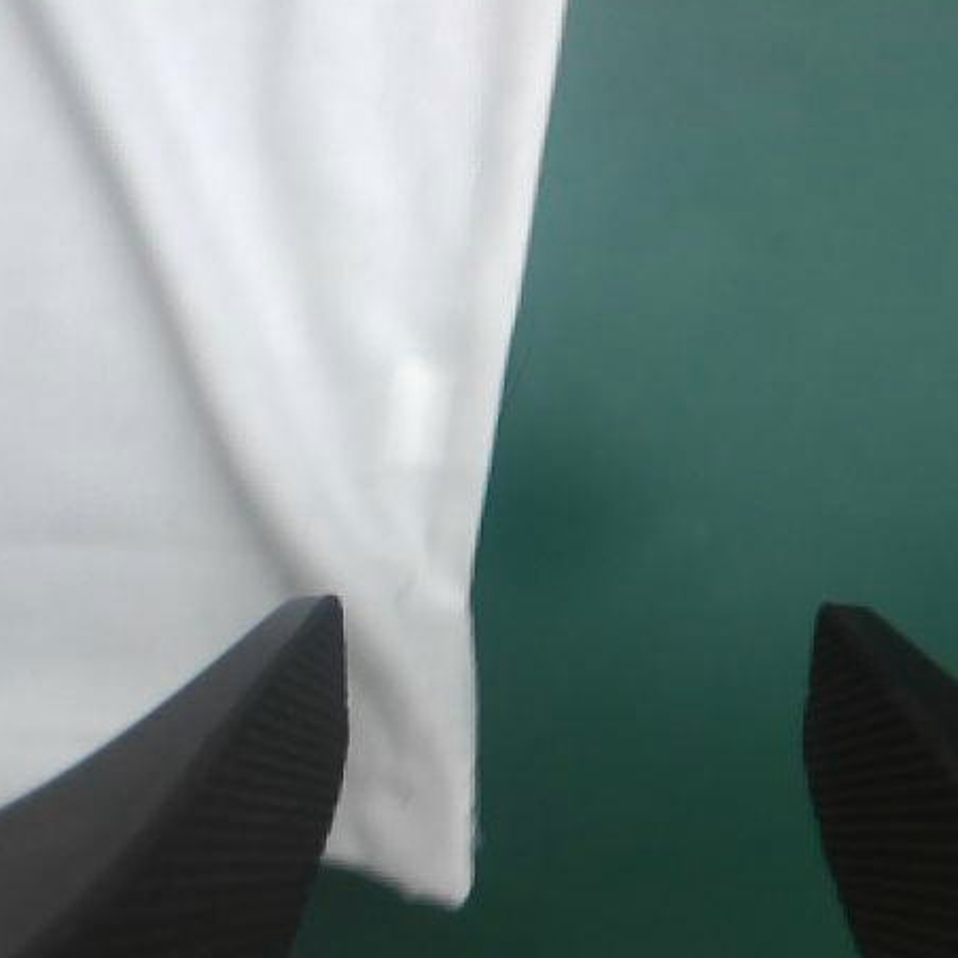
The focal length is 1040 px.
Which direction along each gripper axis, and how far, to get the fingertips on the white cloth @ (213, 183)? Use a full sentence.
Along the gripper's own axes, the white cloth is offset from the fingertips by 7.3 cm left, 3.9 cm up and 11.0 cm forward.

